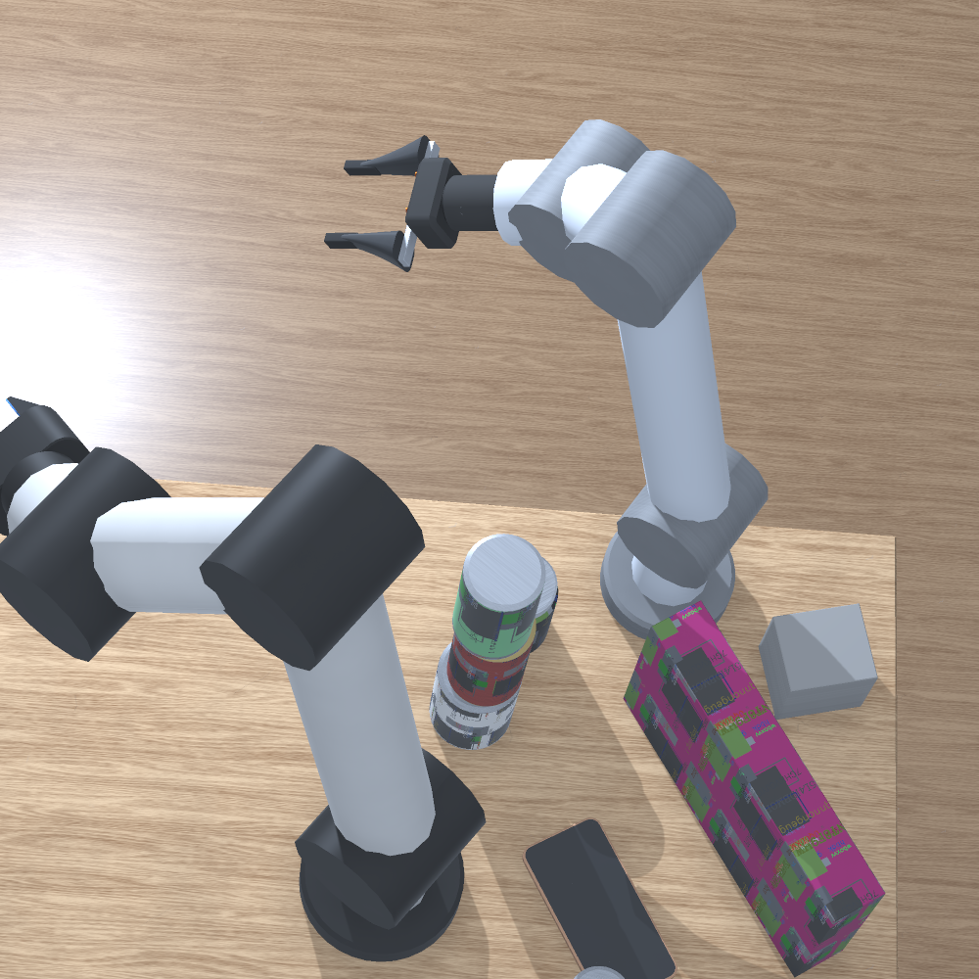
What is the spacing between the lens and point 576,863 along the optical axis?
9.037 ft

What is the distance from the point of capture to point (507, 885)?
2750 millimetres

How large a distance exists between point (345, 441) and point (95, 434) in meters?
0.287

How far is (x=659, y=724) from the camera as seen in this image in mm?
2761

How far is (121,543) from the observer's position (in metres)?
2.256

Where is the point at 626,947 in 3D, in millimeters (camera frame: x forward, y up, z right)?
(2729, -399, 119)

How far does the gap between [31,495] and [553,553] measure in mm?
671

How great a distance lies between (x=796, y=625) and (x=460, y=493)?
89.4 centimetres

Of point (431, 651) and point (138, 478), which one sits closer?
point (138, 478)

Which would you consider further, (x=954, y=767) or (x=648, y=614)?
(x=954, y=767)

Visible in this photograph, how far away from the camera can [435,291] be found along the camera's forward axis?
3712mm

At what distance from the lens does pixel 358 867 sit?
252.9 cm

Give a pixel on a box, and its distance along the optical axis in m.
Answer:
(750, 790), 2.611 m

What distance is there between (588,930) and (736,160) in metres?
1.356

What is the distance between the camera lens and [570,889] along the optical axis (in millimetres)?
2745

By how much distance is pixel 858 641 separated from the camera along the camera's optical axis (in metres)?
2.782

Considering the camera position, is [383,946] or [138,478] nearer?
[138,478]

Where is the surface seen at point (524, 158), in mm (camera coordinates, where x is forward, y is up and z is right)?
(3792, 401, 42)
